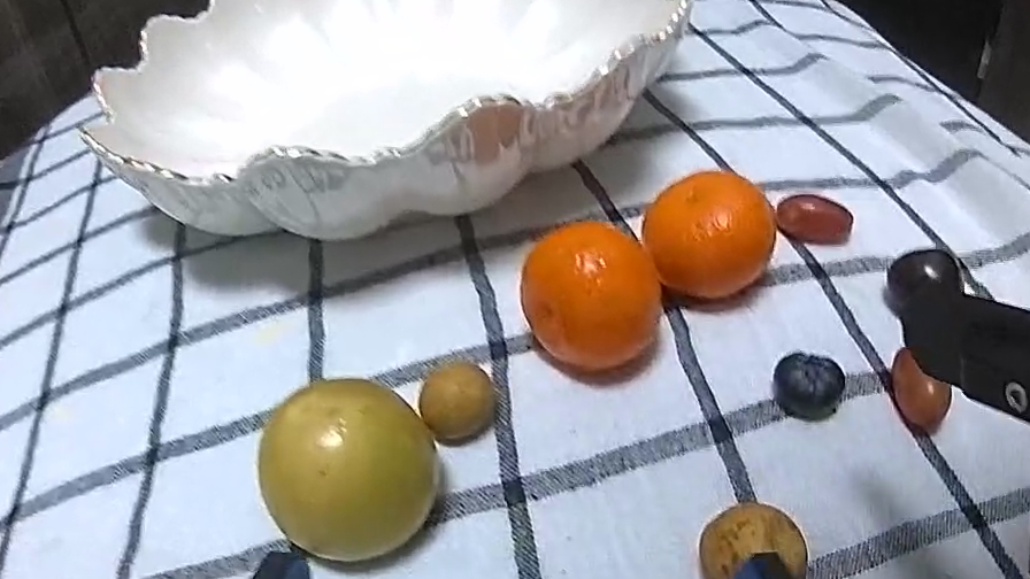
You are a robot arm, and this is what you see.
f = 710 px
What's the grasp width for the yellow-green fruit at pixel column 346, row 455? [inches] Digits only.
1.8
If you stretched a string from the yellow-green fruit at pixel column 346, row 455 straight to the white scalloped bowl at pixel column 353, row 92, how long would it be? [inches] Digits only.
10.5
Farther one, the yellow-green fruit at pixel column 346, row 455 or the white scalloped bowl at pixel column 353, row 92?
white scalloped bowl
